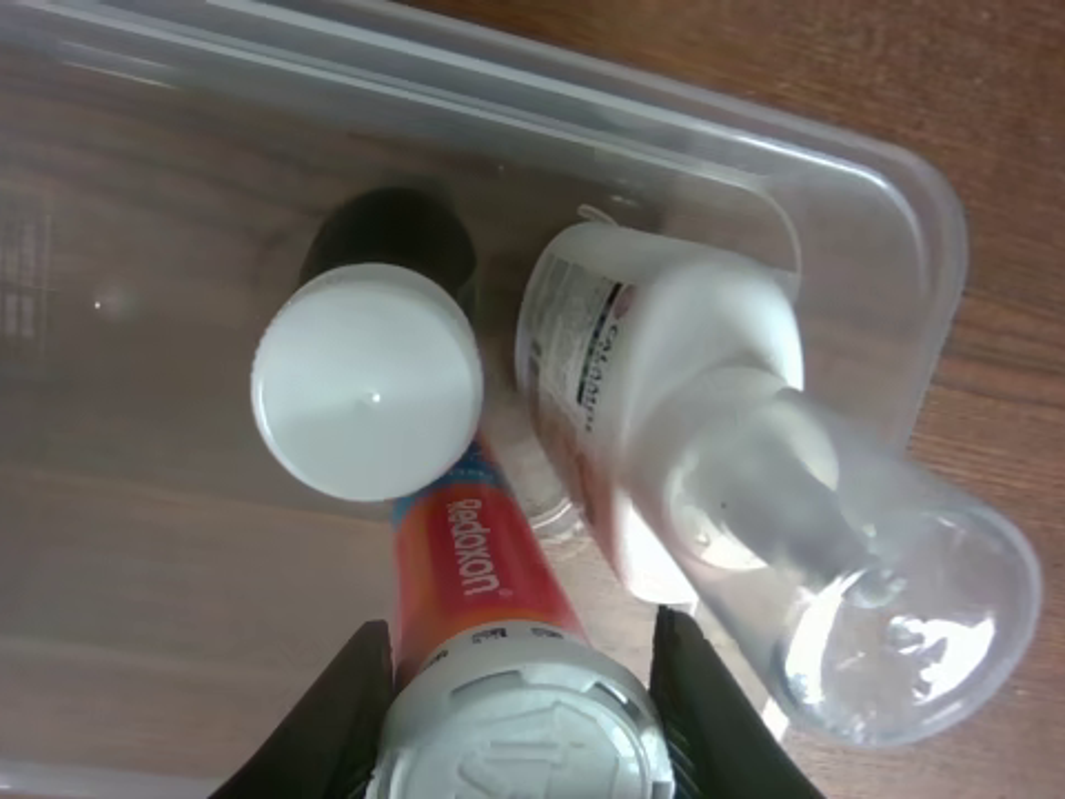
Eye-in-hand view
For my lab report, what is the width of the white cap at pixel [364, 387] in cm? 2.9
Calculate the distance from the white bottle at pixel [651, 309] to the white cap at pixel [364, 387]. In cm, please. 4.9
The white cap at pixel [364, 387] — depth in cm? 9.2
What's the camera's distance to the label at pixel [478, 580] in cm? 9.7
